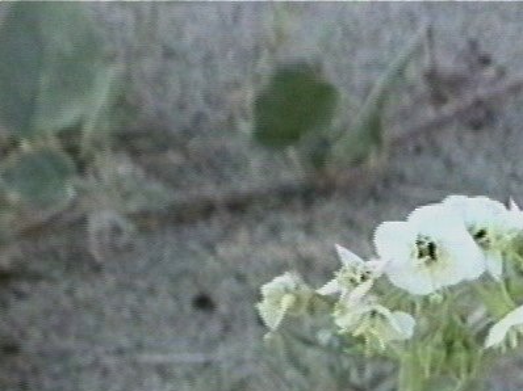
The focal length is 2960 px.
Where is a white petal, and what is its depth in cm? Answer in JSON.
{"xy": [517, 320], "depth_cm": 43.7}
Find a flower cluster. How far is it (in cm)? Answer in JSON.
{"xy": [434, 280], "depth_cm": 43.9}
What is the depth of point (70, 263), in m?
0.69
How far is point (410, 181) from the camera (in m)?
0.73
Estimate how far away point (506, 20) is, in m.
0.82
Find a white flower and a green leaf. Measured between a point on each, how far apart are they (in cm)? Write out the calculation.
White flower: pixel (429, 251), depth ≈ 43.9 cm
Green leaf: pixel (372, 113), depth ≈ 70.1 cm
Offset across the image ≈ 3.8 cm
Depth offset = 70.1 - 43.9 = 26.2 cm
Total distance = √(offset across the image² + depth offset²) = √(3.8² + 26.2²) = 26.5 cm
